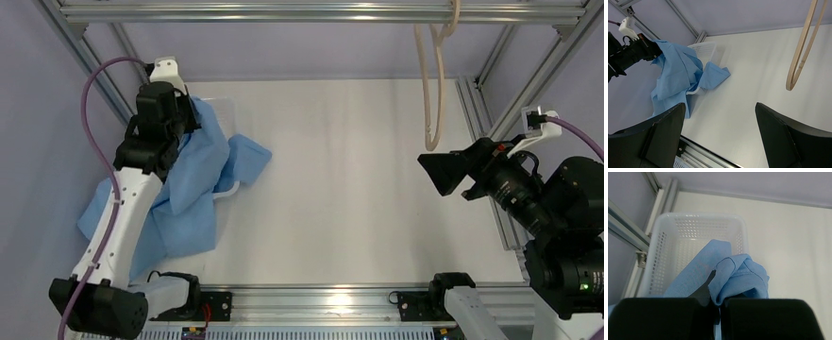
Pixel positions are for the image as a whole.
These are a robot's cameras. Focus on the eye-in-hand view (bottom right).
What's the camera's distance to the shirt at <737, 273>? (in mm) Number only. 104
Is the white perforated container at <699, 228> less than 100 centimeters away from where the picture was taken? yes
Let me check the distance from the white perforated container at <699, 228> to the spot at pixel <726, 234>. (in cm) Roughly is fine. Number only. 9
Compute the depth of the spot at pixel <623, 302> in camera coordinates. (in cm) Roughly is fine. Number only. 3
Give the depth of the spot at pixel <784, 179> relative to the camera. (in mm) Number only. 479
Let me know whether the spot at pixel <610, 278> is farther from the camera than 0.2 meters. yes
